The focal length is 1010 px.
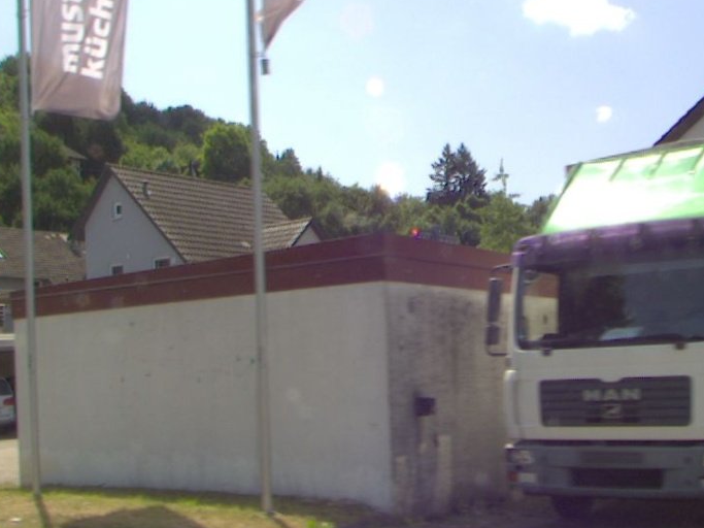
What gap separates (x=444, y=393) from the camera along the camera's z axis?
9.93m

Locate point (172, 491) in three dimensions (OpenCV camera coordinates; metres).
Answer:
(-1.88, 2.31, 10.75)

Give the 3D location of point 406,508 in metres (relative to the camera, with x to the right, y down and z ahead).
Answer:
(0.52, 2.19, 9.24)

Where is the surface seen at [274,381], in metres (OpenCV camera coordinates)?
(-0.74, 1.12, 10.06)

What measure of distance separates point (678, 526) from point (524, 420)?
1.71 meters

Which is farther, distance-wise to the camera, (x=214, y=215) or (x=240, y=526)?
(x=214, y=215)

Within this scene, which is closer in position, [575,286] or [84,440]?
[575,286]

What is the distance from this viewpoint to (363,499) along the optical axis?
9.31 meters

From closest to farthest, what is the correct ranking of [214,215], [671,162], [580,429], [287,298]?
1. [580,429]
2. [671,162]
3. [287,298]
4. [214,215]

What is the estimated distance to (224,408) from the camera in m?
10.5

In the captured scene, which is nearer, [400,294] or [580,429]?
[580,429]

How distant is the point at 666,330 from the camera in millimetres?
9532

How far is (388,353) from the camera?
9274 mm

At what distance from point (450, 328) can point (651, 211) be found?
239 centimetres

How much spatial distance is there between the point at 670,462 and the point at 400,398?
103 inches

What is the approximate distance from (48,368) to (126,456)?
1.61 m

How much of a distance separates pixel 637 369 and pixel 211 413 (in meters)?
4.58

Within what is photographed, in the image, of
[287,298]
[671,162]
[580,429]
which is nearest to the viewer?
[580,429]

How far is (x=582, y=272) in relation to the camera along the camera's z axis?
1008 cm

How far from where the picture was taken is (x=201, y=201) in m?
41.7

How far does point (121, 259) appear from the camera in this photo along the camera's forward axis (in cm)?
4011

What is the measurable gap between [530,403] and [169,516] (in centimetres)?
327

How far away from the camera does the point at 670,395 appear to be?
788cm
